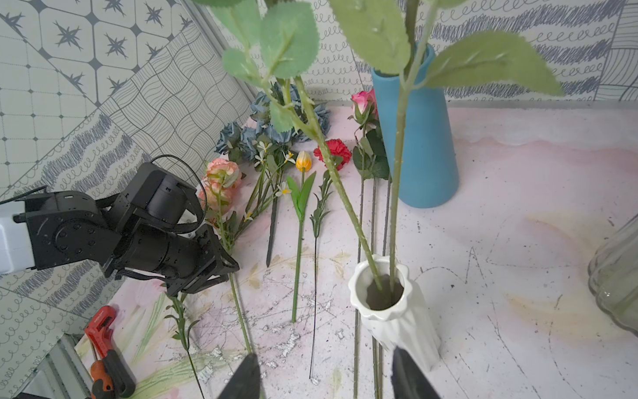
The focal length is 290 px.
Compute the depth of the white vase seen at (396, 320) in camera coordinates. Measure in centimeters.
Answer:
Roughly 22.8 centimeters.
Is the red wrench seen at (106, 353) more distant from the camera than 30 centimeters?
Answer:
Yes.
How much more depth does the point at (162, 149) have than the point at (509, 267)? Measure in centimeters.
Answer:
Roughly 37.6 centimeters.
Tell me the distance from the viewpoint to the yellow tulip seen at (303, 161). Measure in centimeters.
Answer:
Roughly 60.8 centimeters.
